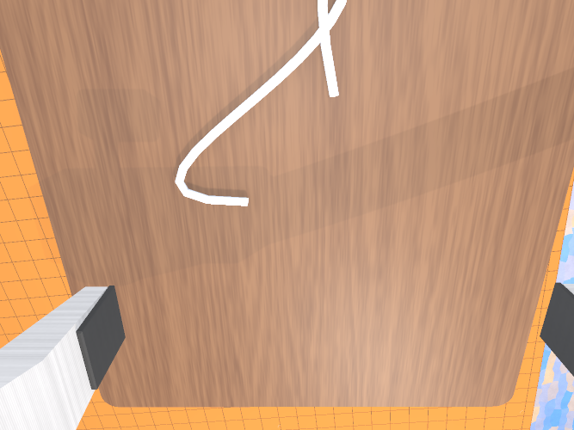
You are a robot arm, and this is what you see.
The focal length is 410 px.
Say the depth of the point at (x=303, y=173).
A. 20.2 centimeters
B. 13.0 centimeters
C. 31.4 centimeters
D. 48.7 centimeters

C

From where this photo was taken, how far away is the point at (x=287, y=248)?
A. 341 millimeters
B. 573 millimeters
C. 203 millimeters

A

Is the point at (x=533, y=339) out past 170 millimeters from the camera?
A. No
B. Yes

B

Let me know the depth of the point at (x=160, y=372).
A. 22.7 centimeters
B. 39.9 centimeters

B

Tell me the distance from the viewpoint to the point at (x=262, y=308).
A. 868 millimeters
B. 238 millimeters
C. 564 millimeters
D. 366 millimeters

D

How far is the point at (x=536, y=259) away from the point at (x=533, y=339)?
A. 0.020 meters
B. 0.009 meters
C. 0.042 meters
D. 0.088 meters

D

